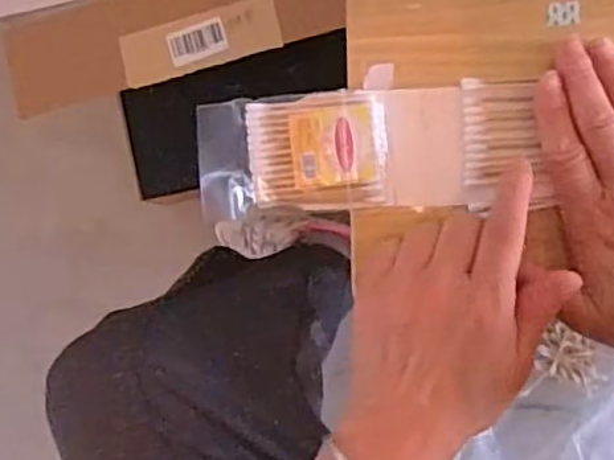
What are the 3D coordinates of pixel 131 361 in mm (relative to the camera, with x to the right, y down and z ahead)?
(-123, 93, 535)

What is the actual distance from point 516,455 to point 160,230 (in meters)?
0.649

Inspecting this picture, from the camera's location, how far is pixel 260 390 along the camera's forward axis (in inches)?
21.89

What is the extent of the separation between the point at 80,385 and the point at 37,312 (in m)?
0.788

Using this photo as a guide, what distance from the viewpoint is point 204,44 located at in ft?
2.307

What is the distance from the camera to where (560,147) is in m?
0.383

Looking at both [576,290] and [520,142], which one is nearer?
[576,290]

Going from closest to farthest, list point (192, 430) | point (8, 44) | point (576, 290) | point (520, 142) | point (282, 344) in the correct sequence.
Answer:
point (576, 290) < point (520, 142) < point (192, 430) < point (282, 344) < point (8, 44)

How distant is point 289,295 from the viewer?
0.726 m

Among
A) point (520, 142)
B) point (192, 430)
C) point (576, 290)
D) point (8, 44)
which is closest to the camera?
point (576, 290)

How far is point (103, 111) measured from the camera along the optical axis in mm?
1183

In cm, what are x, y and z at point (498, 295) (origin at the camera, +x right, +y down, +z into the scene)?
(9.1, 3.1, 35.2)

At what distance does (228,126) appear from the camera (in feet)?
1.438

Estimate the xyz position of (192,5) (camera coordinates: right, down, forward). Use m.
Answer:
(-0.182, -0.357, 1.202)

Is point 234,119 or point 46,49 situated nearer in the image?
point 234,119

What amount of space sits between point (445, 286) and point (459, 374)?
0.141 ft

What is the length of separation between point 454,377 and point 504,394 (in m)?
0.028

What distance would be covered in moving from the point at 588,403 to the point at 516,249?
2.145 feet

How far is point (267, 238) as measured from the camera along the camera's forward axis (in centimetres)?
96.6

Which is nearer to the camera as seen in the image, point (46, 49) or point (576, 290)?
point (576, 290)

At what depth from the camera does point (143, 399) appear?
1.663 ft

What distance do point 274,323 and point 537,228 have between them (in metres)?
0.308

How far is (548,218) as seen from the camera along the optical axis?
40.3cm
